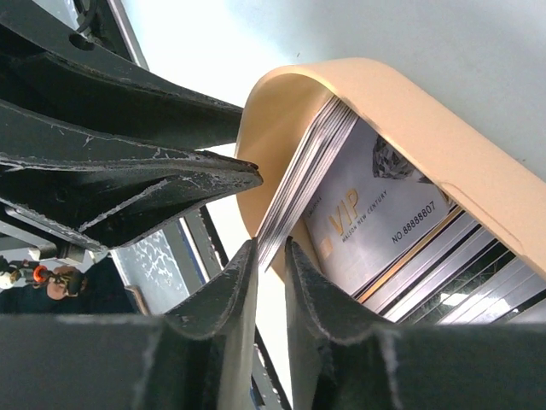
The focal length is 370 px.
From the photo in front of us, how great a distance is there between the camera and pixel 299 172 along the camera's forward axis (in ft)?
0.46

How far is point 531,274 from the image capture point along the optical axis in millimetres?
111

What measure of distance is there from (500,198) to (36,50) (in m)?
0.16

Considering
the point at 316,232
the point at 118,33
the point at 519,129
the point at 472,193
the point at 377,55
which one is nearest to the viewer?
the point at 472,193

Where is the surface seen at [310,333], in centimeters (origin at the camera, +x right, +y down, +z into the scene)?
(0.6, 2.2, 6.3)

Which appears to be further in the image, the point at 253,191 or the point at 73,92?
the point at 253,191

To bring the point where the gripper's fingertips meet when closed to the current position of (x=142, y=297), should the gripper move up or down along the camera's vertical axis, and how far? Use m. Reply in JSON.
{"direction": "down", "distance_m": 0.156}

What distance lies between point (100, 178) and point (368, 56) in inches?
4.68

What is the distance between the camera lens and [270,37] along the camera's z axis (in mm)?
191

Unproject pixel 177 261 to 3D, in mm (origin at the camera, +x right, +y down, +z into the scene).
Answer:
(-114, 67, 436)

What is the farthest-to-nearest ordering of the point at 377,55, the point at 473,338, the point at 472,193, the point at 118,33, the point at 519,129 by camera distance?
the point at 118,33
the point at 377,55
the point at 519,129
the point at 472,193
the point at 473,338

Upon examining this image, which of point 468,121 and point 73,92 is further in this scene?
point 73,92

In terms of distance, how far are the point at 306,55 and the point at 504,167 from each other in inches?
4.12

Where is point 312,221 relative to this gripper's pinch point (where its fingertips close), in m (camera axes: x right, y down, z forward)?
(0.021, -0.009, 0.032)

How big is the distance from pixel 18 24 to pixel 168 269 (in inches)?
14.99

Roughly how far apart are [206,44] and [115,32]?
6.10 inches

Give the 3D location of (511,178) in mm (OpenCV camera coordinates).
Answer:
(69, -8, 106)

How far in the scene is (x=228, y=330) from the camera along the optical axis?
62 mm

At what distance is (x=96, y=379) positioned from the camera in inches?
1.18

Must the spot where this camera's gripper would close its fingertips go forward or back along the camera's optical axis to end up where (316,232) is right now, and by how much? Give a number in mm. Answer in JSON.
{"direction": "forward", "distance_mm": 31}

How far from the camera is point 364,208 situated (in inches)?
6.22

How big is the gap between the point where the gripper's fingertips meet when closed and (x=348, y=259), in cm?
4.1

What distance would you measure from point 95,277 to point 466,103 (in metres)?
0.97

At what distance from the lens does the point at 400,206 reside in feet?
0.47

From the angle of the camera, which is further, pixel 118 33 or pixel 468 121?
pixel 118 33

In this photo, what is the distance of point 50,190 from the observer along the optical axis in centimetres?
14.4

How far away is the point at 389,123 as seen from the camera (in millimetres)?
108
